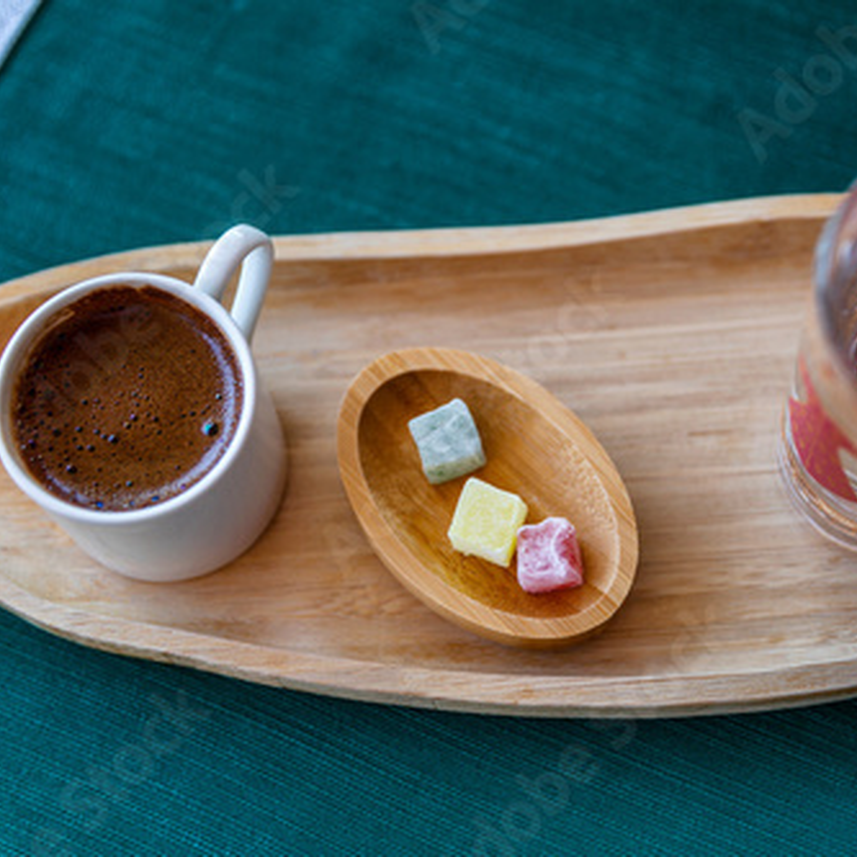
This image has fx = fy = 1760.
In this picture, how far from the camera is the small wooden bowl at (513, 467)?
approx. 17.4 in

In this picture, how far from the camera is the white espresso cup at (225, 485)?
approx. 16.0 in

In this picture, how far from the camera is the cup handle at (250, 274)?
approx. 16.8 in

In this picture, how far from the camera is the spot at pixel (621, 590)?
approx. 16.6 in

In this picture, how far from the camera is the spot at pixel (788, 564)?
approx. 17.1 in

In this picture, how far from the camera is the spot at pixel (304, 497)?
approx. 17.4 in

